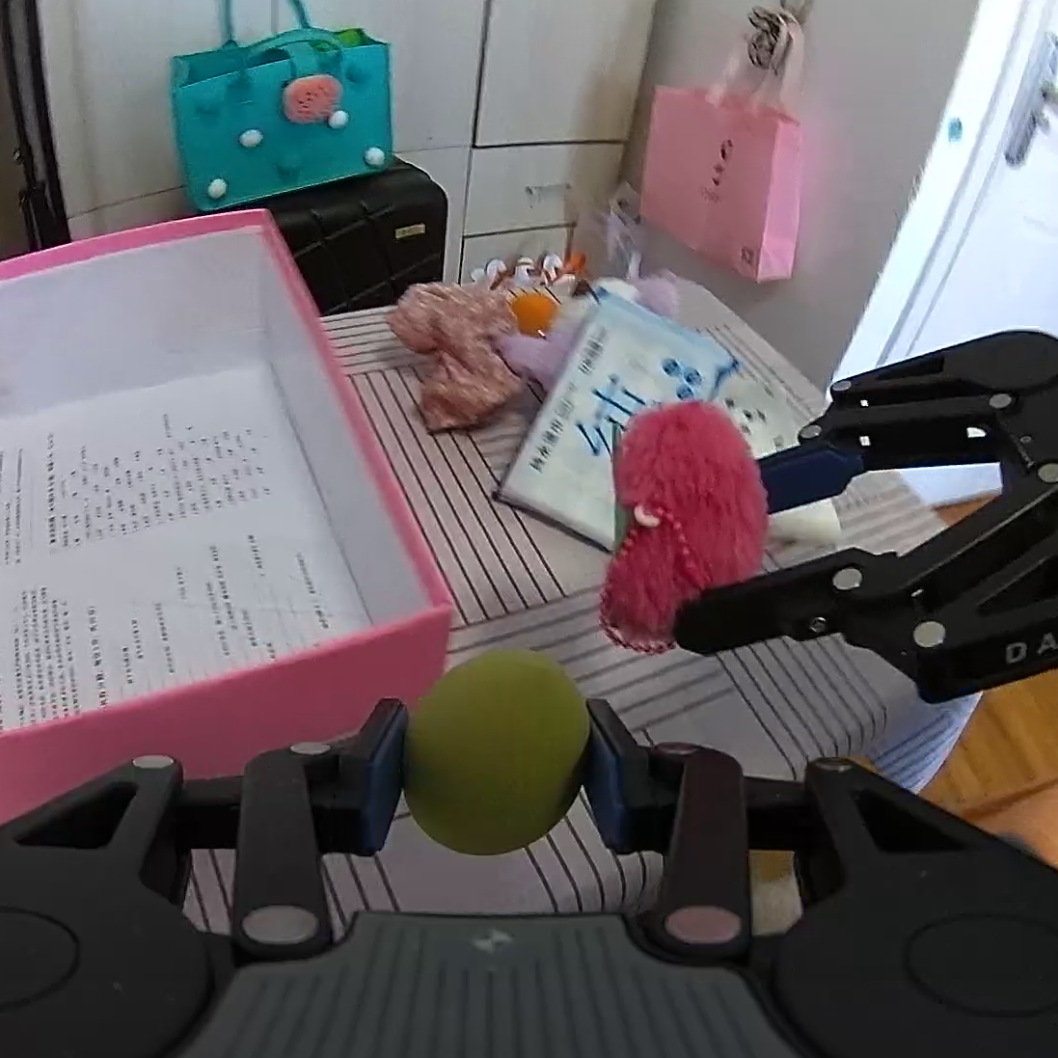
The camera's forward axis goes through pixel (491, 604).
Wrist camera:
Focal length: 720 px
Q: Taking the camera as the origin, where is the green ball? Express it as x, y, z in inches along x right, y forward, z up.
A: 0.1, 5.0, -1.3
